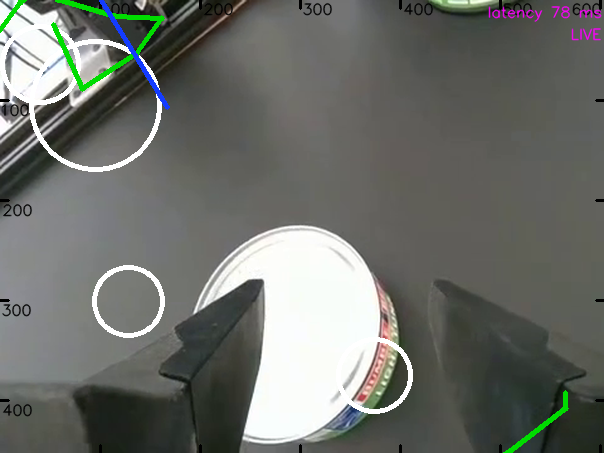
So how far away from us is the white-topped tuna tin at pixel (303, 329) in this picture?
15.4 cm
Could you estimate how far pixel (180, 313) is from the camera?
23.2 cm
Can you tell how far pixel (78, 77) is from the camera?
39.3 cm
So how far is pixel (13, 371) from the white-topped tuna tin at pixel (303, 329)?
23.9 cm
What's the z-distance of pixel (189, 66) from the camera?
34.8 cm
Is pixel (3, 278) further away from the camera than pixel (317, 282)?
yes
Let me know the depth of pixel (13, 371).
27.7 cm
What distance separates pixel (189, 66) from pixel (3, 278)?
23.2 cm
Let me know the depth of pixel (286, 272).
16.9 cm
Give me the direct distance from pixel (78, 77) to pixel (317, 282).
36.0 cm
